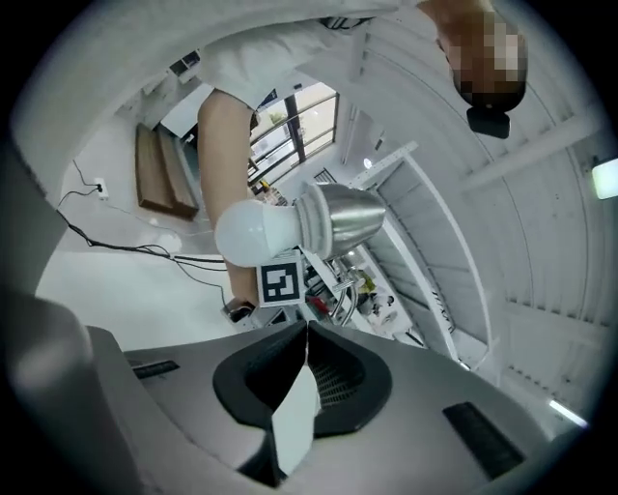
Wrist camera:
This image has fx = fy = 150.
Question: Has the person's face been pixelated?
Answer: Yes, it's pixelated

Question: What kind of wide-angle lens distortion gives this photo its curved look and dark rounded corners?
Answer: Fisheye

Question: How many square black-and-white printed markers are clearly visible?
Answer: One marker

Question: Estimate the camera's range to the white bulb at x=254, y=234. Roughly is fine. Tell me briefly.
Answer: Approximately 9 centimetres.

